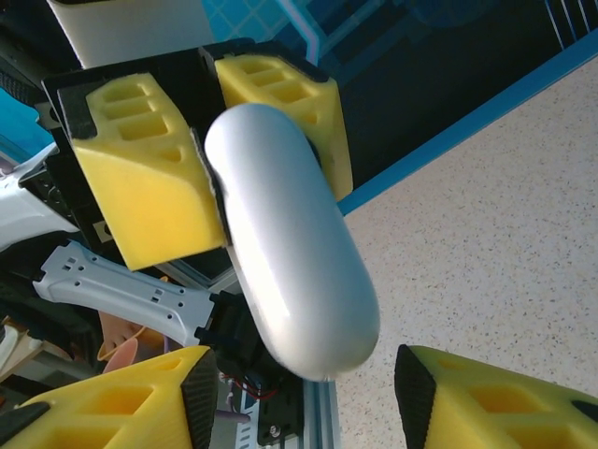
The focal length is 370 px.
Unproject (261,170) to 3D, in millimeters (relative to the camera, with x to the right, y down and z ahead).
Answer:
(-7, -11, 70)

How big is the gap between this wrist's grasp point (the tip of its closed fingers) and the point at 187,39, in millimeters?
128

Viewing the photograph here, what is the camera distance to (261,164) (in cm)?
7.0

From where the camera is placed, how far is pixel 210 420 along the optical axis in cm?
8.8

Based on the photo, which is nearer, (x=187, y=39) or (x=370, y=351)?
(x=370, y=351)

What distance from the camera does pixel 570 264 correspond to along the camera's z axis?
1.165ft

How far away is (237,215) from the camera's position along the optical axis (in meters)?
0.070

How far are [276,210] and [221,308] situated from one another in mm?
398

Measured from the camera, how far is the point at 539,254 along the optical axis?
382 millimetres

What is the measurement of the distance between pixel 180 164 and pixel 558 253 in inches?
16.29

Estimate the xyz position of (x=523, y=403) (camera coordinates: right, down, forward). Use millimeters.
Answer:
(40, 31, 65)

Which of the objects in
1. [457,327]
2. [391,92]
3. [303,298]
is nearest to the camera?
[303,298]

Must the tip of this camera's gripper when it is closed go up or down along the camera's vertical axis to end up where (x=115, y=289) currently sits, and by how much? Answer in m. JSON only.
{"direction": "down", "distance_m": 0.031}

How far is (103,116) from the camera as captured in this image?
3.56 inches

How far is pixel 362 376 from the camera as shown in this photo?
1.421 feet

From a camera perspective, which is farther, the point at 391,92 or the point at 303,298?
the point at 391,92

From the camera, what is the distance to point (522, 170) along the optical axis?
46.2 centimetres

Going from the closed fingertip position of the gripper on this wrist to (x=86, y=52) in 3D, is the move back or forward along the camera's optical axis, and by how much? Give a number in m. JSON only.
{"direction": "forward", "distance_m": 0.037}

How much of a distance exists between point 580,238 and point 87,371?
2756mm

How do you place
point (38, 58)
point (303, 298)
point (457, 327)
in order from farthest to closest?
1. point (457, 327)
2. point (38, 58)
3. point (303, 298)

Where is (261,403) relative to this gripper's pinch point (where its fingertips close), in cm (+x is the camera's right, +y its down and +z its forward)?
(-5.5, 20.6, 40.7)

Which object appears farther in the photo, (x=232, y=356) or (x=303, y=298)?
(x=232, y=356)

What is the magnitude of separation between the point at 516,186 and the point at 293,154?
0.471 metres

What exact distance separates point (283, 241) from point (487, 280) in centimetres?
40.1

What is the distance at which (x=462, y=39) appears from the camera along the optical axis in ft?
1.822

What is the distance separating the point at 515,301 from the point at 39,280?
18.99 inches

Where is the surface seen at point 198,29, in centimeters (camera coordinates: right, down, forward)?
(-4.1, -7.9, 14.4)
